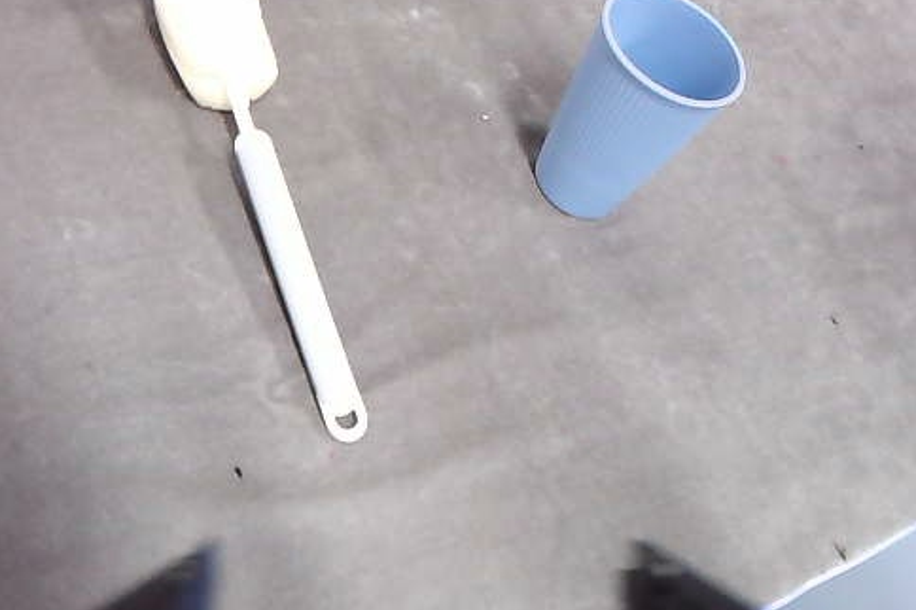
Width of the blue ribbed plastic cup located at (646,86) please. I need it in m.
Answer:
0.070 metres wide.
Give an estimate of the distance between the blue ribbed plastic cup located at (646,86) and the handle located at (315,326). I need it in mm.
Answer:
Straight line: 197 millimetres.
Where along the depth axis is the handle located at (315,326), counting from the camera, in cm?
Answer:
About 39.6 centimetres.
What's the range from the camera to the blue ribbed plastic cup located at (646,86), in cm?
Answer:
Close to 41.4 centimetres.
